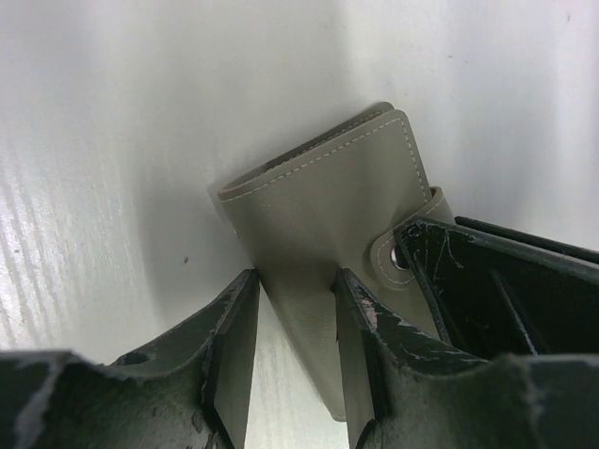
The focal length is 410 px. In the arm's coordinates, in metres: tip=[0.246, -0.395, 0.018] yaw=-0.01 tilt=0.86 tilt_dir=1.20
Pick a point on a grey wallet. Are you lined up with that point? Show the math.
Grey wallet: at (316, 207)
Going straight down, the gripper lands at: (296, 277)
Offset right in the picture ≈ 0.007 m
Offset up in the picture ≈ 0.026 m
Picture right, in the arm's axes = (cos(yaw), sin(yaw)) = (cos(-0.01), sin(-0.01)) = (1.000, -0.010)
Picture up, in the arm's axes = (-sin(yaw), cos(yaw)) = (0.010, 1.000)
Move = offset right * picture right + offset up * picture up = 0.007 * (1.000, -0.010) + 0.026 * (0.010, 1.000) = (0.007, 0.026) m
Target = tip + move = (0.246, -0.395) + (0.007, 0.026) = (0.253, -0.369) m
Length of the move = sqrt(0.007^2 + 0.026^2) = 0.027 m
Lined up (within 0.02 m)? 0.027 >= 0.02, so no
